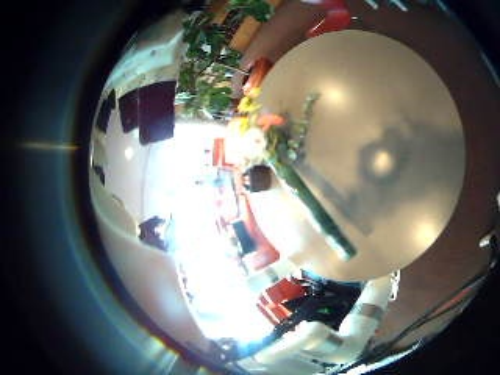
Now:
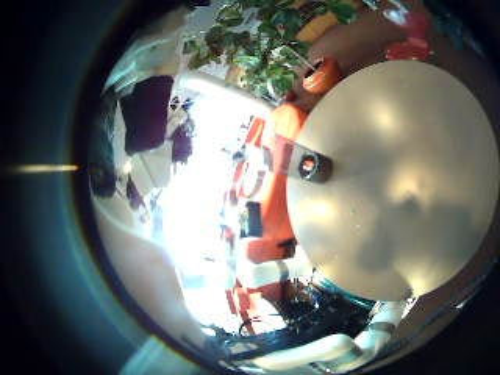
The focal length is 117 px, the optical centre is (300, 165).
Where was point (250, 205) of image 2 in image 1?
[237, 225]
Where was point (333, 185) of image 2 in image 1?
[275, 189]
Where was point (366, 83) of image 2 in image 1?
[277, 80]
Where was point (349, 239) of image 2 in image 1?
[302, 233]
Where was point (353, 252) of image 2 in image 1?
[309, 243]
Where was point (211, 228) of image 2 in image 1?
[219, 261]
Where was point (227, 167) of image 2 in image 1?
[207, 197]
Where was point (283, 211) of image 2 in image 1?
hidden
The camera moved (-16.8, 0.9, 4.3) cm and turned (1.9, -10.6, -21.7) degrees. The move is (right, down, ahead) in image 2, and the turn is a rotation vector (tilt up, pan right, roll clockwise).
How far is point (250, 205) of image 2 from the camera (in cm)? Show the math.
Same point in image 1: (237, 225)
Lens distortion: too large to triangulate
Depth ~ 111.7 cm
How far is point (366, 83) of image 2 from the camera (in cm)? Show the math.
Same point in image 1: (277, 80)
Lens distortion: too large to triangulate
Depth ~ 39.8 cm
